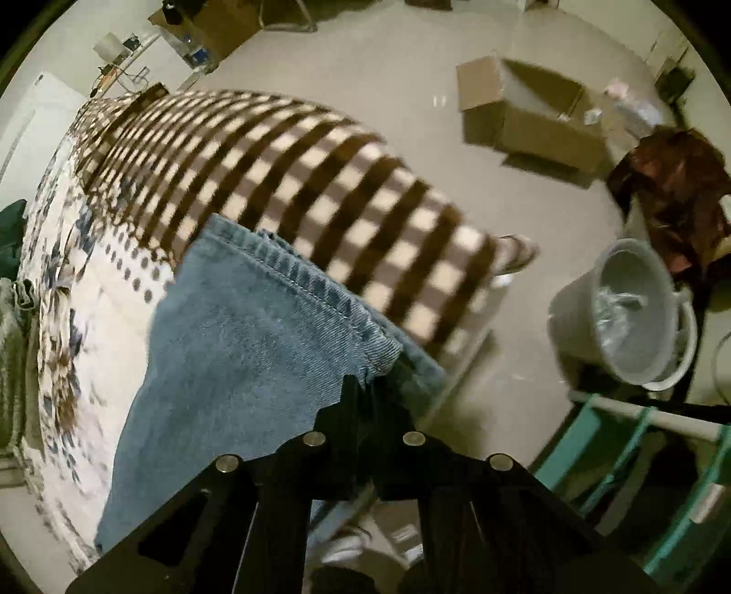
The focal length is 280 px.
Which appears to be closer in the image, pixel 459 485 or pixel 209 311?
pixel 459 485

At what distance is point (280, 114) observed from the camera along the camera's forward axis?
200 millimetres

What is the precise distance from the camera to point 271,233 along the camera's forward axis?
0.577ft

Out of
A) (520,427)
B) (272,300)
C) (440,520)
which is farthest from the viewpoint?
(520,427)

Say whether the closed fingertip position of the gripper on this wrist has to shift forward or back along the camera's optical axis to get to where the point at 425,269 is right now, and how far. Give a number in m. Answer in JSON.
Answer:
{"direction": "forward", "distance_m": 0.048}

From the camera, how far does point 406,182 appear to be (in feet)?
0.622

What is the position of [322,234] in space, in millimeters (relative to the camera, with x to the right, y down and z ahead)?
(-28, -50, 180)

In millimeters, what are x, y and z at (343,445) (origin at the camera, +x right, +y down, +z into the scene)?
(-6, 39, 76)

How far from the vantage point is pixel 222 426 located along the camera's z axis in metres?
0.148

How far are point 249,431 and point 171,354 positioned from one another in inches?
3.12

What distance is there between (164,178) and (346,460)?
0.277m

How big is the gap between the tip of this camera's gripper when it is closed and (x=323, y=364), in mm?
30

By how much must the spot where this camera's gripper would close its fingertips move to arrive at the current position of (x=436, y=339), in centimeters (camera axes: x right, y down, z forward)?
(4.3, -1.8, 4.3)

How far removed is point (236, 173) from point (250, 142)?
32mm

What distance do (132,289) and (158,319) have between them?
59 mm

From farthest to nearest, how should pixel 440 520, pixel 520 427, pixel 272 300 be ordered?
pixel 520 427 > pixel 272 300 > pixel 440 520

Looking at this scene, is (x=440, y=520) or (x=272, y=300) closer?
(x=440, y=520)

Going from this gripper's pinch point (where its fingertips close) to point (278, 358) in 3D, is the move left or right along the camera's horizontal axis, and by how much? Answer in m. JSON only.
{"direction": "left", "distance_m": 0.051}

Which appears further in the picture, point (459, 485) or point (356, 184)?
point (356, 184)

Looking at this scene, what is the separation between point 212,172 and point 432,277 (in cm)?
19.1

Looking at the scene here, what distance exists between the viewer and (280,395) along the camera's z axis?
15.1cm

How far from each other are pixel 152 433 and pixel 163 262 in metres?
0.134

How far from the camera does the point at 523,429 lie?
0.428 metres

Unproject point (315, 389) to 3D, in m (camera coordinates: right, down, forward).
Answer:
(-0.027, 0.043, 0.147)

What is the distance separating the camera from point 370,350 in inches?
5.43

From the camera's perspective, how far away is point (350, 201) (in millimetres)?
183

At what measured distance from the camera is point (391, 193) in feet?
0.611
